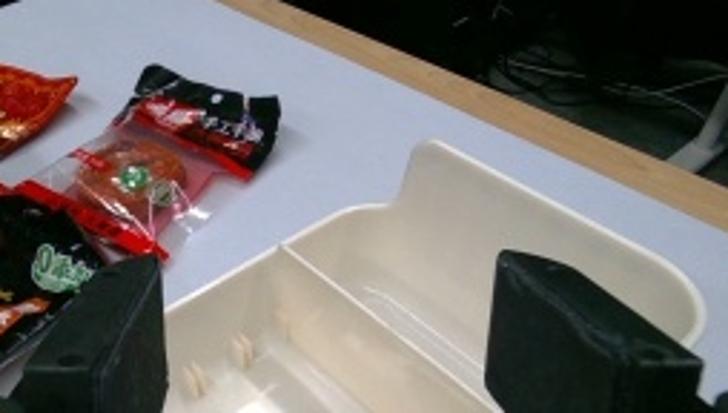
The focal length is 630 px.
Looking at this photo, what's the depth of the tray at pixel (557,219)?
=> 23.7 cm
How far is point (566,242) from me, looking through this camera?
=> 23.6 cm
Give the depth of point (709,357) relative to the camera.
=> 30.8 cm
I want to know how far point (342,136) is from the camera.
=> 42.9 cm
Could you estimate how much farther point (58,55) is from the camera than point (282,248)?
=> 23.3 cm
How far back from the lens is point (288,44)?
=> 53.4 cm
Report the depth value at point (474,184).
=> 25.8 cm
